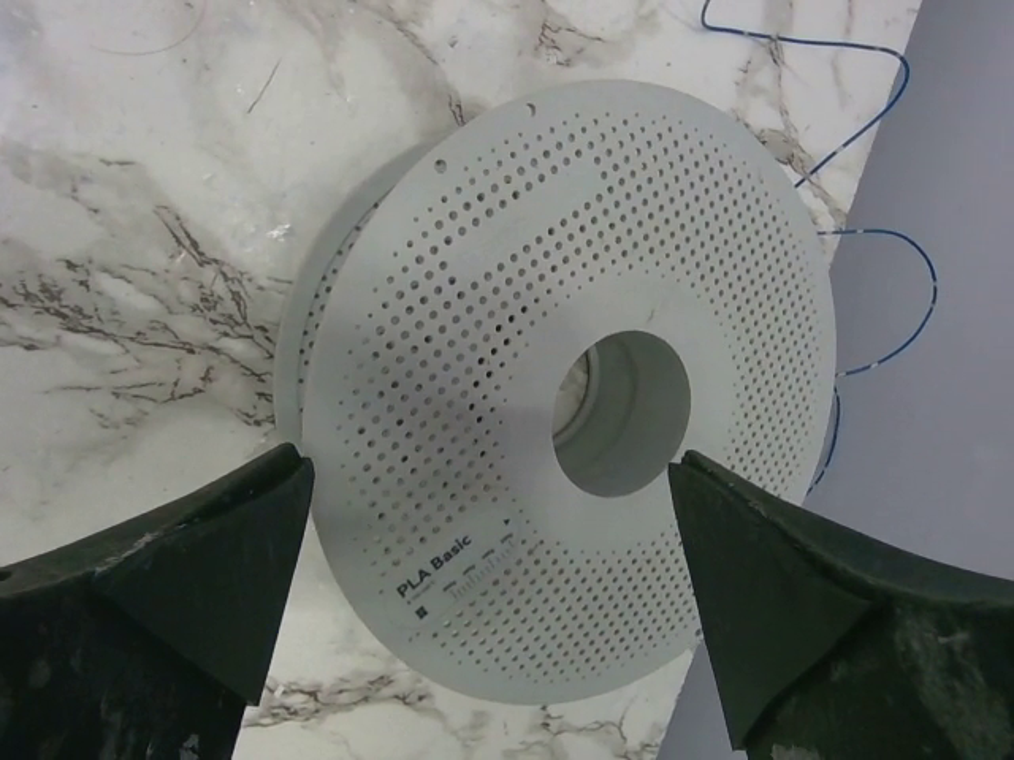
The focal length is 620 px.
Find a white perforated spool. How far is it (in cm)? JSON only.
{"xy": [596, 209], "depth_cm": 17.9}
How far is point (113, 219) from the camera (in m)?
0.18
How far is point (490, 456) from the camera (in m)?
0.18
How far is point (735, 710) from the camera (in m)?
0.11
